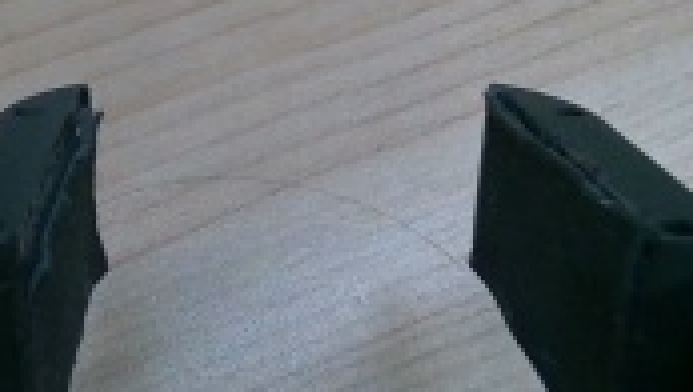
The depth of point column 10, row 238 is 2.7 in.
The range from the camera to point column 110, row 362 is 4.9 in.
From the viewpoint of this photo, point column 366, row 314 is 5.2 in away.
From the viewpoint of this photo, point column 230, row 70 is 5.7 in away.
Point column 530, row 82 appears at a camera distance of 6.0 in.
